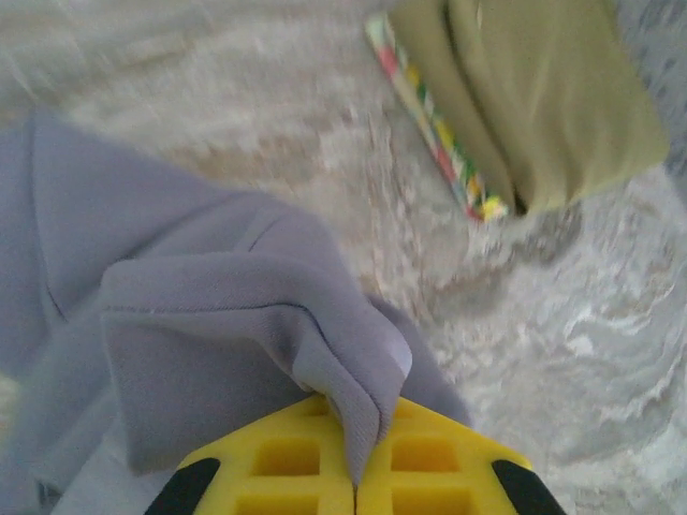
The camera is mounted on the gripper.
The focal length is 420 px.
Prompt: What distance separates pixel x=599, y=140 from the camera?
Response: It's 35.7 centimetres away.

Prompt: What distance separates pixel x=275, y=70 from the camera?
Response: It's 33.6 centimetres away.

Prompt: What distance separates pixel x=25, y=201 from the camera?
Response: It's 23.0 centimetres away.

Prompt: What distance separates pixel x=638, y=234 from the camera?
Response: It's 44.8 centimetres away.

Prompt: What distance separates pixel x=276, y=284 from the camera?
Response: It's 8.4 centimetres away.

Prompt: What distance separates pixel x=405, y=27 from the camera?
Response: It's 32.6 centimetres away.

